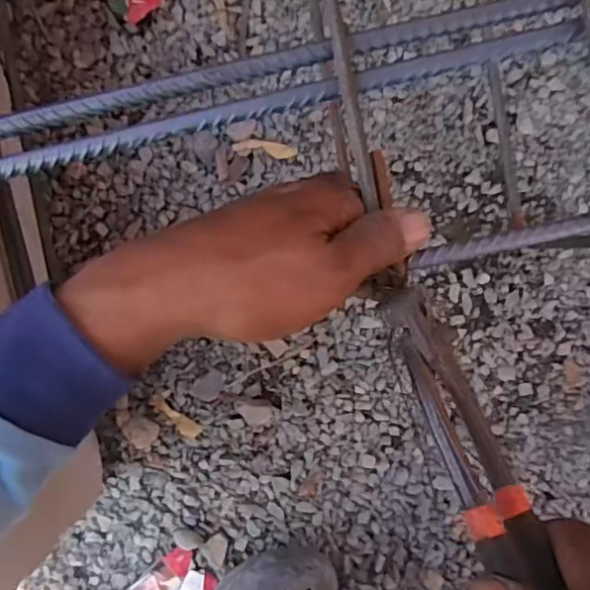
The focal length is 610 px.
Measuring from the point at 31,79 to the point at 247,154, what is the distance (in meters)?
0.175

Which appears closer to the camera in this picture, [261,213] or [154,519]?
[261,213]

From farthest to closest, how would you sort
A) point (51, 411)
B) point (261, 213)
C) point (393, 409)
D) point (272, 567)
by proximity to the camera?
point (393, 409)
point (272, 567)
point (261, 213)
point (51, 411)

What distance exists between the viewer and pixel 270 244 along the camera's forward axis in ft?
0.783

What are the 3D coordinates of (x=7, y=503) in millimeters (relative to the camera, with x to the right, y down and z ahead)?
(-111, 81, 230)

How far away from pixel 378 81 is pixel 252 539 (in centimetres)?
36.5

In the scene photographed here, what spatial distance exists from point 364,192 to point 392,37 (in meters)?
0.072

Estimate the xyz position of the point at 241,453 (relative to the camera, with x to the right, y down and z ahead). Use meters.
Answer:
(-0.043, 0.130, 0.484)

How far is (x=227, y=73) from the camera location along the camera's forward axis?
0.932 ft

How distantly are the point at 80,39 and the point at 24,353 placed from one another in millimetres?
354

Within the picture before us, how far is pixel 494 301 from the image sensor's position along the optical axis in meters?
0.479

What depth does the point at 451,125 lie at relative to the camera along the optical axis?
1.586ft

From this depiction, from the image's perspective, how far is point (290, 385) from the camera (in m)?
0.484

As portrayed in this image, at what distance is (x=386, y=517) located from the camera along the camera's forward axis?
48.4 centimetres

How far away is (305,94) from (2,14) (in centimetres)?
32.7

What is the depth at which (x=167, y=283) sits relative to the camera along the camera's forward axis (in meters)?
0.231

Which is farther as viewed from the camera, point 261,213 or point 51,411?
point 261,213

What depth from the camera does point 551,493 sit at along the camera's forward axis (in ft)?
1.544

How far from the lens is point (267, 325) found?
0.241 m

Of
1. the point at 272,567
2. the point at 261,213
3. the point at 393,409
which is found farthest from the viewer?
the point at 393,409

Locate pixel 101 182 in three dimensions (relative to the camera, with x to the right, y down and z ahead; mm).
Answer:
(-150, -86, 482)

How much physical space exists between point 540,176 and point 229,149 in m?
0.242
